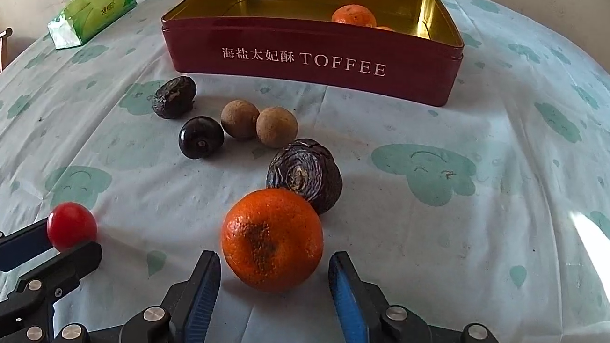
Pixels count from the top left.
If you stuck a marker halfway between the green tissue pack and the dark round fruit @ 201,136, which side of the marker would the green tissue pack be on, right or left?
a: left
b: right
a
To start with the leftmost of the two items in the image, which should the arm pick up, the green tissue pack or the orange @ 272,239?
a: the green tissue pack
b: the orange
a
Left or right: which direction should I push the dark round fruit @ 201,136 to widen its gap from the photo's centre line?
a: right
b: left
b
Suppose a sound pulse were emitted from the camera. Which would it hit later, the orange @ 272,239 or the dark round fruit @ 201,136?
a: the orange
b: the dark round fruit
b
